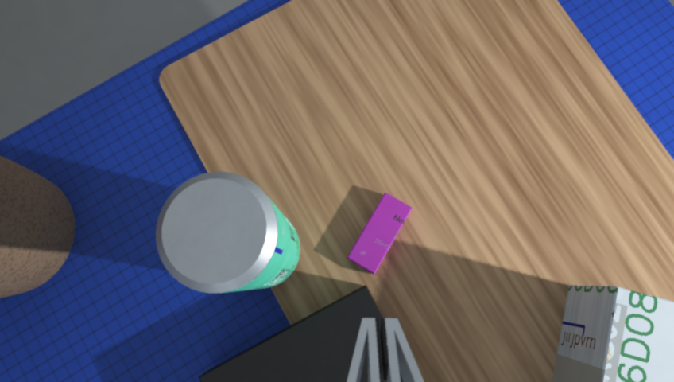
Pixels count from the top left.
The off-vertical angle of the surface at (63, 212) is 6 deg.
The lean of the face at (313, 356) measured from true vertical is 90 deg.
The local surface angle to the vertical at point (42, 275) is 6 deg.
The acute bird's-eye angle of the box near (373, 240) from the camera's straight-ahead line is 32 deg.
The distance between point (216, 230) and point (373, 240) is 0.145 meters.
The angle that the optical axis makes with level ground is 80 deg.
